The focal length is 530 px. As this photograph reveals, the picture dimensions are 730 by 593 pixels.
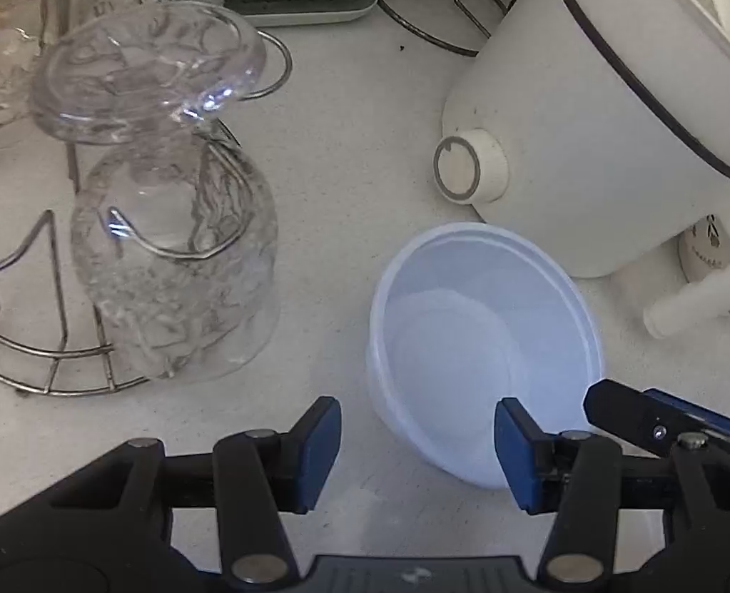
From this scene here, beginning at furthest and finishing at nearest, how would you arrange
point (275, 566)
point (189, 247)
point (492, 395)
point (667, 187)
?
point (492, 395) > point (667, 187) > point (189, 247) > point (275, 566)

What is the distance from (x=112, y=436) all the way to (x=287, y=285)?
104mm

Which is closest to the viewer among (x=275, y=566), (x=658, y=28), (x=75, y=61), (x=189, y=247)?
(x=275, y=566)

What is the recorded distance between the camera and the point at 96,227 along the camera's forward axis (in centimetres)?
13.8

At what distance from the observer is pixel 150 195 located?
135 millimetres

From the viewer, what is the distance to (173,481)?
90 millimetres

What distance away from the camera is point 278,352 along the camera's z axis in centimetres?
22.9

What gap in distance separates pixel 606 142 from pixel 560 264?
0.092m

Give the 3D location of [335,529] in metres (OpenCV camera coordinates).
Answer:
(-0.014, 0.097, 0.207)

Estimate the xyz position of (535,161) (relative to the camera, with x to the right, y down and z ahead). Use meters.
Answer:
(0.082, -0.066, 0.245)

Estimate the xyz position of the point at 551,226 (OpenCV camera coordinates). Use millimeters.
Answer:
(97, -36, 265)

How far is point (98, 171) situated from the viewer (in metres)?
0.140

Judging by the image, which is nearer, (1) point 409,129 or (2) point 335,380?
(2) point 335,380

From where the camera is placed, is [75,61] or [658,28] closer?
[75,61]

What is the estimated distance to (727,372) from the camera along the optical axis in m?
0.344

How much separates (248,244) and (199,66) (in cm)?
5.3

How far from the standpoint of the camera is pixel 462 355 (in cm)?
25.8

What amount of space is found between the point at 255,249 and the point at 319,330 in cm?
9.4

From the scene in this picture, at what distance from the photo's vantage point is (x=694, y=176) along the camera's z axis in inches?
7.90

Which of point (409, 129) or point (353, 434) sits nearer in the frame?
point (353, 434)

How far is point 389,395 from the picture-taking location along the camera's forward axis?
0.625 feet

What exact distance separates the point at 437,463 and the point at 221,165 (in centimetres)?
12.5

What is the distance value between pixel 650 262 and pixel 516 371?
17.0 centimetres
